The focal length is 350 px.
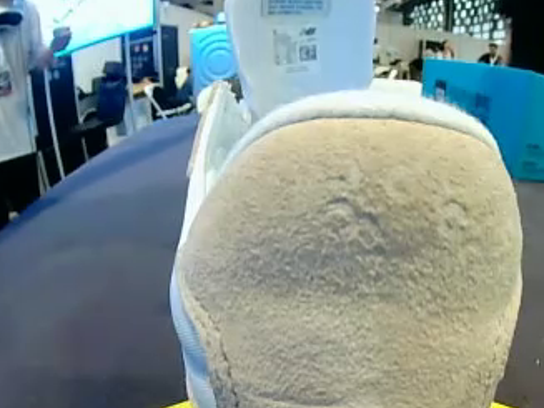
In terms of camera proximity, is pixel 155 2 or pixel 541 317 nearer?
pixel 541 317

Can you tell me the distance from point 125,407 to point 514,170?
0.441 meters

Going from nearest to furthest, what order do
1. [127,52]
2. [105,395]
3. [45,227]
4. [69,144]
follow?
[105,395] < [45,227] < [127,52] < [69,144]

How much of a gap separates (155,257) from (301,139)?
0.215 m

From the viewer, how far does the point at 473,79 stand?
17.01 inches

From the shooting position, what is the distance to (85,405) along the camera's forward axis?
0.130 meters

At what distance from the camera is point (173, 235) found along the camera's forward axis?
0.276 m

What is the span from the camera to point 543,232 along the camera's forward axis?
235 mm

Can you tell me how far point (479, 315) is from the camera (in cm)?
5.3

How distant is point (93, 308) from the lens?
7.80 inches

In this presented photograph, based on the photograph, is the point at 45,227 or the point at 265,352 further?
the point at 45,227

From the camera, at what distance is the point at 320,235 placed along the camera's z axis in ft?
0.180

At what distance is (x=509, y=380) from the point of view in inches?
4.59

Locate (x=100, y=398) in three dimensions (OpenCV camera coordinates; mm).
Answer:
(-87, 85, 134)

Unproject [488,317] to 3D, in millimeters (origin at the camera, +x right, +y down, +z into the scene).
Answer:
(40, 20, 53)

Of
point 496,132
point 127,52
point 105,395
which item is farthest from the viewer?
point 127,52

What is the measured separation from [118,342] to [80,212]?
9.46 inches

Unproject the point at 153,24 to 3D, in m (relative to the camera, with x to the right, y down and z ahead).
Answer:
(-0.713, -1.047, 1.753)

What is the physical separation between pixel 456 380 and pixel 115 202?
38.0 cm

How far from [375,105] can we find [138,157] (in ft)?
1.795

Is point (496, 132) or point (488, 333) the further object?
point (496, 132)

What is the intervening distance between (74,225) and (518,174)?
0.505 metres

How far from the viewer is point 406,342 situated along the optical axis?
5.1 cm
